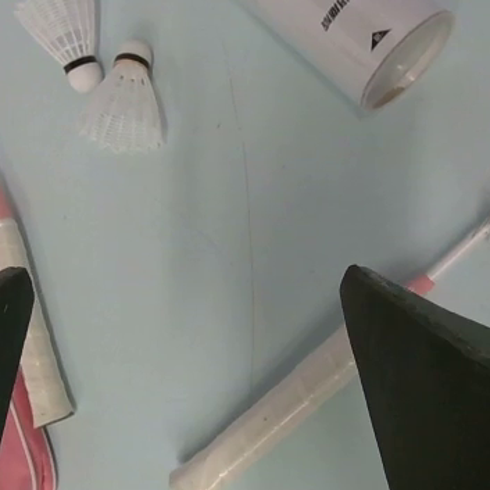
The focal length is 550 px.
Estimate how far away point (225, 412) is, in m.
0.361
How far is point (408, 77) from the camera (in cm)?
32.3
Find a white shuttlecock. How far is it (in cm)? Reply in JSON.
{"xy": [122, 117], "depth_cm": 41.5}
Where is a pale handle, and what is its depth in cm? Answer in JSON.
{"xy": [49, 400], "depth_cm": 40.0}
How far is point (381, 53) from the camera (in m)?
0.274
